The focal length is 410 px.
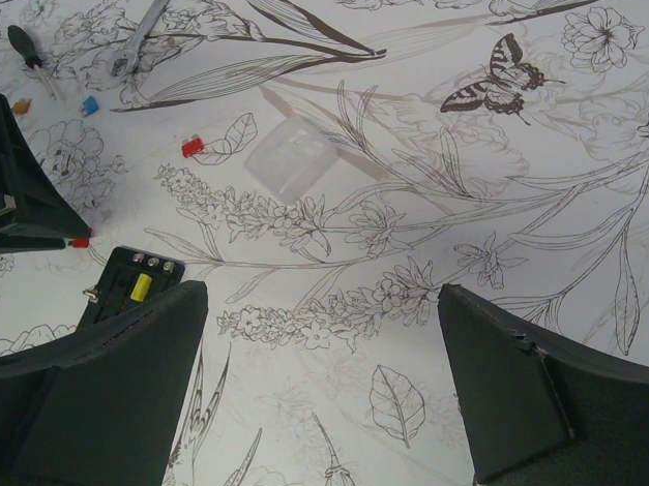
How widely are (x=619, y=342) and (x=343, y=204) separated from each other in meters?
0.198

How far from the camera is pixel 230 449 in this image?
267 mm

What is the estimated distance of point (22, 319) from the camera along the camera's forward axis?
0.343 meters

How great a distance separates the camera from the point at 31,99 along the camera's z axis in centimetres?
44.1

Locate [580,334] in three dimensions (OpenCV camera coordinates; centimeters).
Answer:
(15.6, 5.6, 24.4)

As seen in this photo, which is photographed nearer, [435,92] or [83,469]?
[83,469]

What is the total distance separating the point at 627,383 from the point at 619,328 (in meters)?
0.226

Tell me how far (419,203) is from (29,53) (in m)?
0.469

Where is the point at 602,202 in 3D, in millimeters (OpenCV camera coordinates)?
(186, -27, 268)

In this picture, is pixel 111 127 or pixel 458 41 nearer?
pixel 458 41

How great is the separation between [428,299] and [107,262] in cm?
26.2

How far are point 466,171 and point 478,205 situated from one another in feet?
0.095

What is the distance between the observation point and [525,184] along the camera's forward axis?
0.284m

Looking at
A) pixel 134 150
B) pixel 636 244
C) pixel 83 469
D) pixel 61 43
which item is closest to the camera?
pixel 83 469

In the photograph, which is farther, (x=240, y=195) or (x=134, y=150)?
(x=134, y=150)

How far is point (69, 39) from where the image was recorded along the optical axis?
463 mm

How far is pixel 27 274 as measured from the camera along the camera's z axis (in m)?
0.358

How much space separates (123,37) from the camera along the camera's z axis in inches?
17.43

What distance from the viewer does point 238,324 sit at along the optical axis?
296 millimetres

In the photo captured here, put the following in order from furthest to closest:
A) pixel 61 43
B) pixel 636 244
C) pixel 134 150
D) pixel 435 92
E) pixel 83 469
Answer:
pixel 61 43
pixel 134 150
pixel 435 92
pixel 636 244
pixel 83 469

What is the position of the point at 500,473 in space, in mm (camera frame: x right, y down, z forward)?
(43, 56, 97)

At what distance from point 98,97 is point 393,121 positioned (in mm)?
307

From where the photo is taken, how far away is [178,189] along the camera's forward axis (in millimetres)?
352
